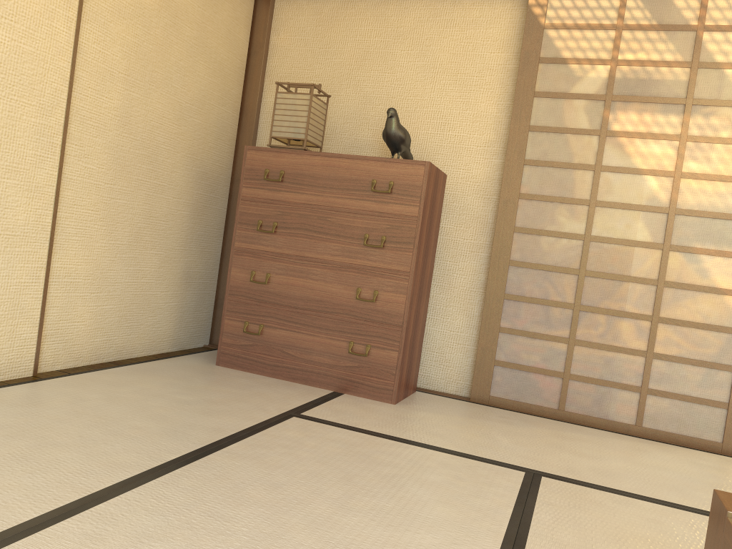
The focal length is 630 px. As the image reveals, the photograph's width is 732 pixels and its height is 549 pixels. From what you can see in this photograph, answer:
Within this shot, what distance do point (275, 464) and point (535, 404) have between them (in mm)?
1762

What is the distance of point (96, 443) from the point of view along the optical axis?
6.54 ft

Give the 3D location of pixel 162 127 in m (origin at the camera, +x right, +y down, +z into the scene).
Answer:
(-1.07, -0.77, 3.32)

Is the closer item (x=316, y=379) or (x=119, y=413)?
(x=119, y=413)

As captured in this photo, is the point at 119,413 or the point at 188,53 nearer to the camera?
the point at 119,413

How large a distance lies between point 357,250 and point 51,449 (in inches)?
66.0

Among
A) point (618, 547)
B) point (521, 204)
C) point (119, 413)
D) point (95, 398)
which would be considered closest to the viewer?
point (618, 547)

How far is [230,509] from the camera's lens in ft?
5.42

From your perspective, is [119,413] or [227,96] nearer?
[119,413]

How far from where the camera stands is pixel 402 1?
371 cm

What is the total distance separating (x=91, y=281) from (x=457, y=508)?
204cm

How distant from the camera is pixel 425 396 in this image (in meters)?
3.38

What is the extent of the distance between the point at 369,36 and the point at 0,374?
2656 millimetres

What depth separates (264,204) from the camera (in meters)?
3.33

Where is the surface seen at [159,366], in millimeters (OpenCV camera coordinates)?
(-1045, 464, 3202)

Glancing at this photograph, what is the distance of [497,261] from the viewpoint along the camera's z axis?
11.2ft

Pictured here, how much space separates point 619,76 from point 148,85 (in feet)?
7.81

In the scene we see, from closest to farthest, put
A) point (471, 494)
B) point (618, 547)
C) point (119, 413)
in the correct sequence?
point (618, 547) < point (471, 494) < point (119, 413)

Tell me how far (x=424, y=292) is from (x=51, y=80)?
197cm

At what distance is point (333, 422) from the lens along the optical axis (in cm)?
261

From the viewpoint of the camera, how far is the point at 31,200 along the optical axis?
2.59m

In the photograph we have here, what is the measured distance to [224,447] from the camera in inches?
83.4

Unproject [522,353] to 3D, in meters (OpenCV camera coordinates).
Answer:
(0.83, 0.42, 3.36)
